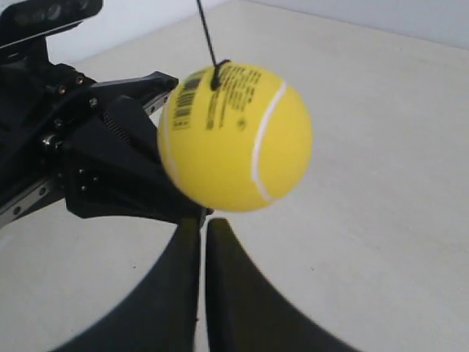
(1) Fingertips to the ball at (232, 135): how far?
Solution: 3.4 cm.
